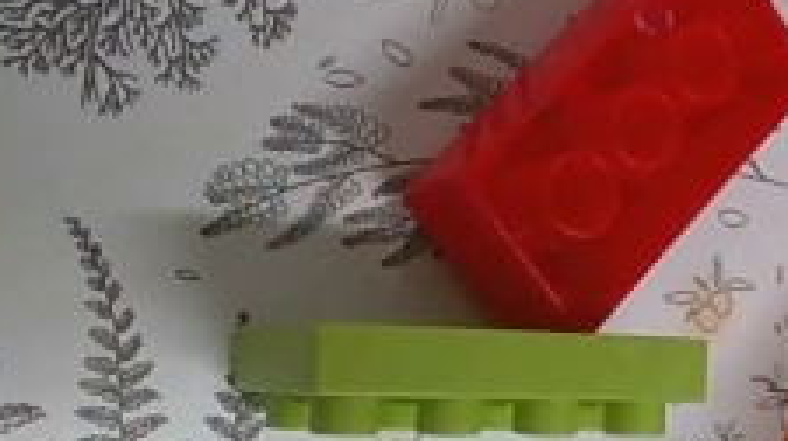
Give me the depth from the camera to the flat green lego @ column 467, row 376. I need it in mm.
It's roughly 184 millimeters from the lens.
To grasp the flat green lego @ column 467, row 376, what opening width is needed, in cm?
Close to 1.5 centimeters.
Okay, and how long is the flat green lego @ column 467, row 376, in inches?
It's 2.7 inches long.
